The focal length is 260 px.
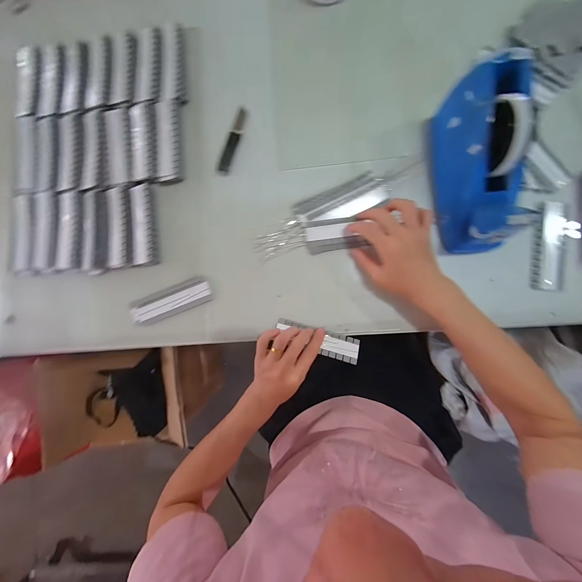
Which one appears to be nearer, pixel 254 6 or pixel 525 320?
pixel 525 320

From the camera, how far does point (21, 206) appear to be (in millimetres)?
435

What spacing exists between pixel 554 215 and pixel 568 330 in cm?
121.5

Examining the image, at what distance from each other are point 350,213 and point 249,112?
0.801ft

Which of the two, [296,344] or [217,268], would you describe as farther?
[217,268]

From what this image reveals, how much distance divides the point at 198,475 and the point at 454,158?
554 mm

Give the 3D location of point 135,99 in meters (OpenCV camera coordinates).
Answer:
(-0.259, -0.320, 0.429)

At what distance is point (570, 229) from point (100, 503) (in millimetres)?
2022

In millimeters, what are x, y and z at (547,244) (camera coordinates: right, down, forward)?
(363, -66, 364)

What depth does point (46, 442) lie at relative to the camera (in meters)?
0.647

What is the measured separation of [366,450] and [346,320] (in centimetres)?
17.1

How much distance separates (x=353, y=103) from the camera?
0.392 meters

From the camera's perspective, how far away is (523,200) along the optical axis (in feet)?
1.244

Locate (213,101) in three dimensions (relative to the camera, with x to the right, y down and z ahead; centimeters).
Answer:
(-13.2, -32.3, 43.9)

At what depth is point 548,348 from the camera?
2.305 ft

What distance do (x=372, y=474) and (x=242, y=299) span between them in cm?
28.4

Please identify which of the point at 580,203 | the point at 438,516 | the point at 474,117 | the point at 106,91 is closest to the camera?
the point at 438,516

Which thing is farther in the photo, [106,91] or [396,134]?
[106,91]

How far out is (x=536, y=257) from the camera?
370mm

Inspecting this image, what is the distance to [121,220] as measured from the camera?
0.418 m

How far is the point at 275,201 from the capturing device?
1.363ft

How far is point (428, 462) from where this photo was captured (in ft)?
1.180

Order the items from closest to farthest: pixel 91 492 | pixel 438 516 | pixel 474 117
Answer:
1. pixel 438 516
2. pixel 474 117
3. pixel 91 492
